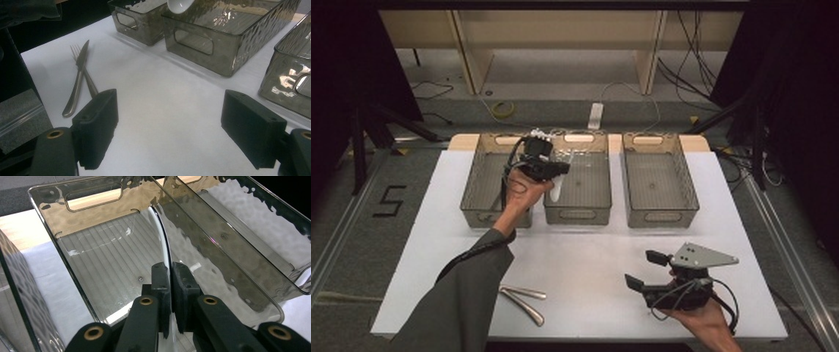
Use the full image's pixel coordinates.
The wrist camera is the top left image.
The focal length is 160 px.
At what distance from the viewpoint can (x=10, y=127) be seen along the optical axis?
1100 millimetres

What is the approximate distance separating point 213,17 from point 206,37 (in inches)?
8.22

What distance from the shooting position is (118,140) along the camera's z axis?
0.21 metres

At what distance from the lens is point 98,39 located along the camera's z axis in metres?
0.43

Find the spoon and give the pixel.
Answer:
[180, 5]

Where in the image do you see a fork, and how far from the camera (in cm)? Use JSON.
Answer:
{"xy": [85, 73], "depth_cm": 32.7}

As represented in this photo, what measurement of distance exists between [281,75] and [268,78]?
0.02m

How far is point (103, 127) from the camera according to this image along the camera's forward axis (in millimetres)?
76

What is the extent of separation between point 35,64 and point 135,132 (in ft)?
1.13

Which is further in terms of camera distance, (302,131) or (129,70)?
(129,70)

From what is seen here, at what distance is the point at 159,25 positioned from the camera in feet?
1.16

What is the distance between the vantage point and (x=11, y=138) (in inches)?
40.91

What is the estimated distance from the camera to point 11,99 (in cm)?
130.0

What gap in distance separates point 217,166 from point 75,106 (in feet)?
0.75

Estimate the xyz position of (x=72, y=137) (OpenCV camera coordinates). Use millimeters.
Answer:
(-33, 20, 63)

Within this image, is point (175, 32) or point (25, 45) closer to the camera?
point (175, 32)

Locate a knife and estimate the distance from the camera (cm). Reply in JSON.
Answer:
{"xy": [76, 85], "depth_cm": 30.4}

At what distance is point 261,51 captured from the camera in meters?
0.30

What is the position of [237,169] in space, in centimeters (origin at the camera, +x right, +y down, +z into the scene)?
(8.7, 8.6, 16.7)

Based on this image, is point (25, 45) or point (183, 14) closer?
point (183, 14)
